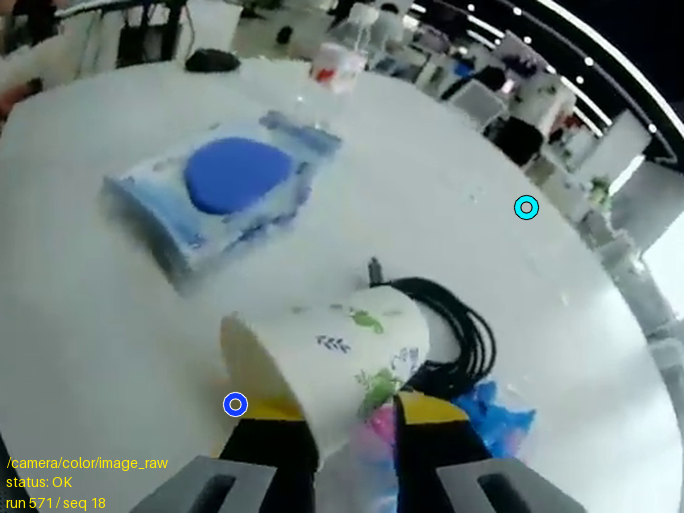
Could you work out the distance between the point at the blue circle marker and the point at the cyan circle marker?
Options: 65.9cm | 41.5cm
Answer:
65.9cm
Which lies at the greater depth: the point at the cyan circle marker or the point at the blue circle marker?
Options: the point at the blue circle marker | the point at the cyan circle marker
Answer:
the point at the cyan circle marker
